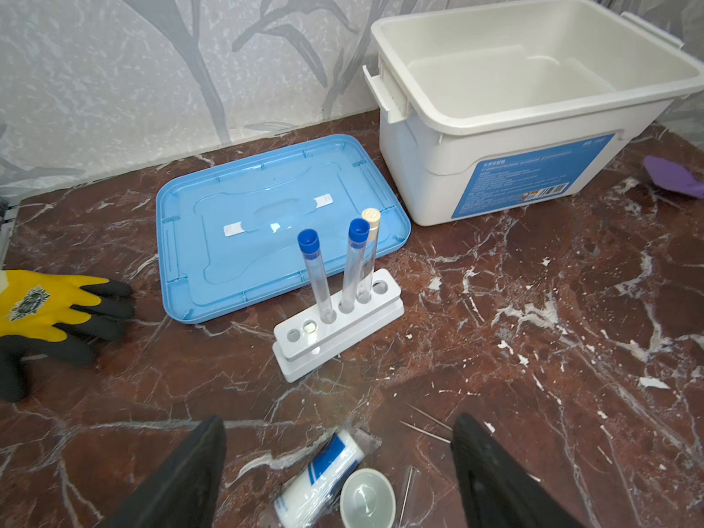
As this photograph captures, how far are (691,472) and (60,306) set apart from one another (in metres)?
0.677

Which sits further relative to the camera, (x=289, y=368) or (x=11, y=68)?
(x=11, y=68)

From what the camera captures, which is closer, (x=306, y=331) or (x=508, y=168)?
(x=306, y=331)

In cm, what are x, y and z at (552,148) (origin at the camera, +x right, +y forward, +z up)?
(23.3, 35.6, 12.6)

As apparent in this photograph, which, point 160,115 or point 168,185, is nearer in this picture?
point 168,185

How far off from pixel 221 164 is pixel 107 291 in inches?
10.09

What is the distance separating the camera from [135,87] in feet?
1.455

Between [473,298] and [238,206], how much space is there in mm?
356

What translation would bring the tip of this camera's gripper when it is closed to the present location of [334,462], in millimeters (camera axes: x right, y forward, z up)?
(-11, 167, -113)

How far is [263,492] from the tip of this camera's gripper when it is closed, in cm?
24.6

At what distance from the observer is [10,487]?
267 millimetres

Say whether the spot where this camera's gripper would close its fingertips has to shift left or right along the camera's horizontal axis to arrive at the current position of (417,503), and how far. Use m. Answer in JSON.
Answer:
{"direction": "right", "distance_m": 0.064}

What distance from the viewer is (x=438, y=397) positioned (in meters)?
0.321

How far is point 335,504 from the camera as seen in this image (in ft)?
0.885

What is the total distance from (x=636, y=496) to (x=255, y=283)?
43.3 cm

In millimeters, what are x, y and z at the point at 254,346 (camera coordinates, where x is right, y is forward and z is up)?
(-114, 343, -91)

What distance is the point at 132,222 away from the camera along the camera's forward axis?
0.434m

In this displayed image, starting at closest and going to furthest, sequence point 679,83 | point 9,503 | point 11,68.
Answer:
point 9,503
point 679,83
point 11,68

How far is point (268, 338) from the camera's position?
34.8 cm

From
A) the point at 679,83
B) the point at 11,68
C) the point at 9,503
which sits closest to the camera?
the point at 9,503

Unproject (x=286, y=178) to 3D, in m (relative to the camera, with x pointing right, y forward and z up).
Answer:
(-0.109, 0.479, 0.131)

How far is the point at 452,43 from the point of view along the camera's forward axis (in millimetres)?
440

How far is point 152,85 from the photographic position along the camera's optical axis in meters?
0.450

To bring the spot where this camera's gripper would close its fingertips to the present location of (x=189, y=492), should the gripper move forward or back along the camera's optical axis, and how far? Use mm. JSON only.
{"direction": "back", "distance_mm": 21}

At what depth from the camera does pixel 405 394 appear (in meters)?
0.322

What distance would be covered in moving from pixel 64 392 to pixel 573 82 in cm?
77.0

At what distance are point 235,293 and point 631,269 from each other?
522mm
